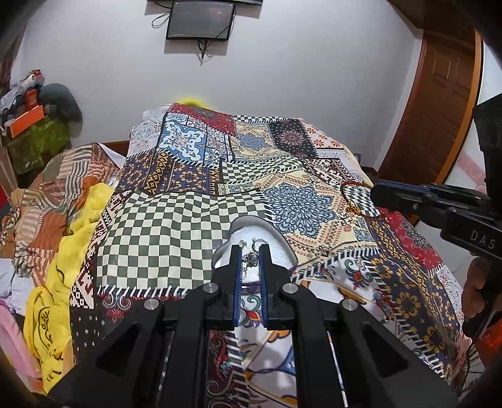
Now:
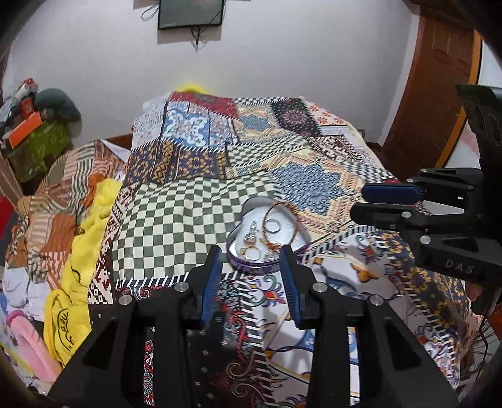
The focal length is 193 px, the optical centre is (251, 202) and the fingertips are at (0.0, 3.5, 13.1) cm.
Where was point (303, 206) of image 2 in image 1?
[293, 227]
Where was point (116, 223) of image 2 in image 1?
[104, 229]
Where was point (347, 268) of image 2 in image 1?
[334, 292]
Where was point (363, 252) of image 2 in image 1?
[351, 276]
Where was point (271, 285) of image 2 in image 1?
[255, 306]
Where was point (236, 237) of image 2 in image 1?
[222, 254]
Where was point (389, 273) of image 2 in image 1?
[378, 298]
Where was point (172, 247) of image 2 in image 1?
[157, 259]
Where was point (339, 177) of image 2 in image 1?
[331, 200]
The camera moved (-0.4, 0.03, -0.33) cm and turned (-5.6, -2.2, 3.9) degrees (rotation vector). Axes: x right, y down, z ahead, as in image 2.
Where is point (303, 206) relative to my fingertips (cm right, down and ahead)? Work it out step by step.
Same point in image 1: (293, 227)
Lens distortion: small
Corrected for the turn = (293, 227) rotated by (5.6, 2.2, -3.9) degrees = (301, 205)
Parallax in x = 301 - 303 = -2 px, too small to triangulate
Depth ≈ 29.5 cm
Right of the camera ≈ 8.2 cm
Down from the camera ≈ 0.6 cm
From the fingertips = (right, down, depth) - fingertips = (8.2, 0.6, 29.5) - (0.0, 3.5, 13.1) = (8.2, -2.9, 16.4) cm
Would the fingertips close on that exact spot? no
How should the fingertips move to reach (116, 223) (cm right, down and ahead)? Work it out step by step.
Same point in image 1: (104, 229)
Lens distortion: too large to triangulate
Depth ≈ 26.7 cm
Right of the camera ≈ -22.9 cm
Down from the camera ≈ 3.7 cm
From the fingertips = (right, down, depth) - fingertips = (-22.9, 3.7, 26.7) - (0.0, 3.5, 13.1) = (-22.9, 0.2, 13.6) cm
Would the fingertips close on that exact spot? no
